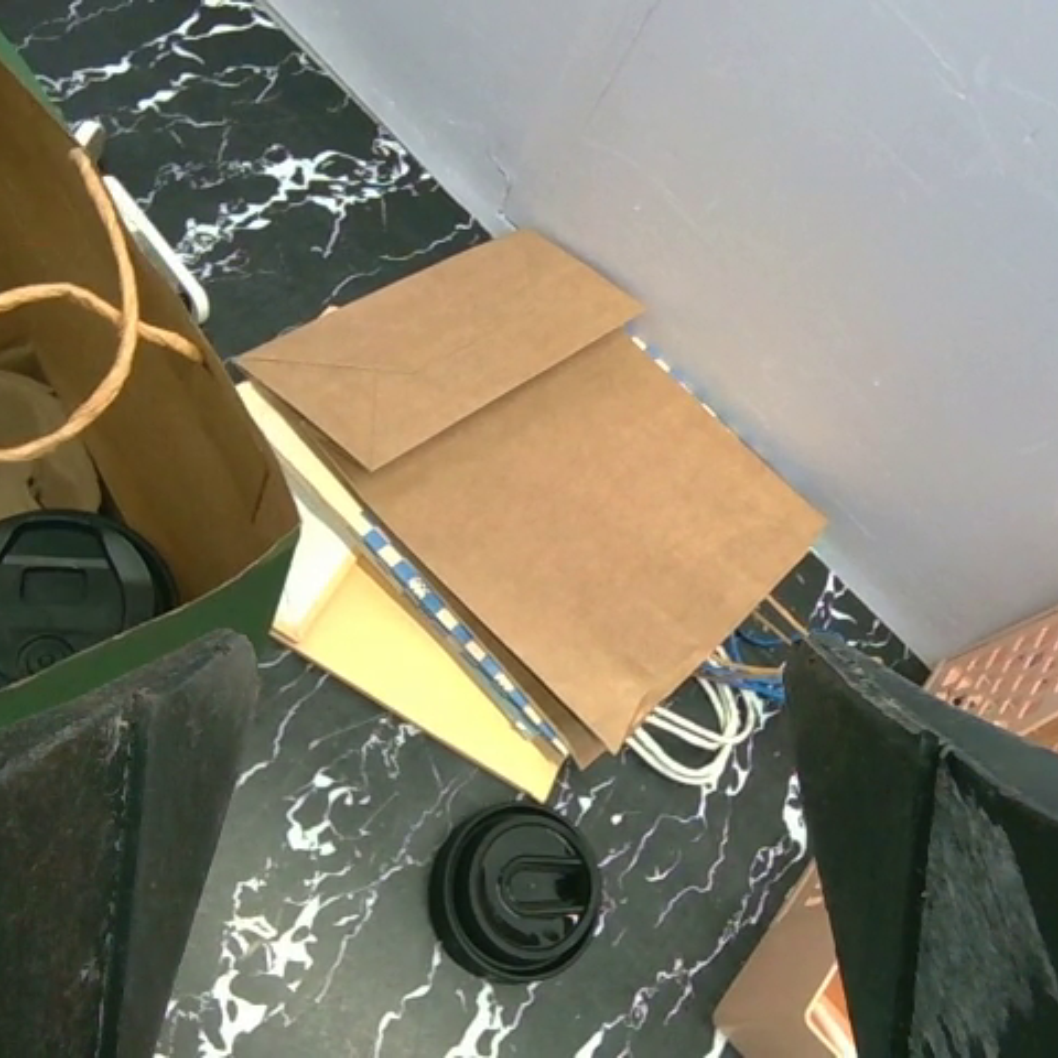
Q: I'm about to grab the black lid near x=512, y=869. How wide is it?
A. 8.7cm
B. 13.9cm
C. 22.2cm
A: A
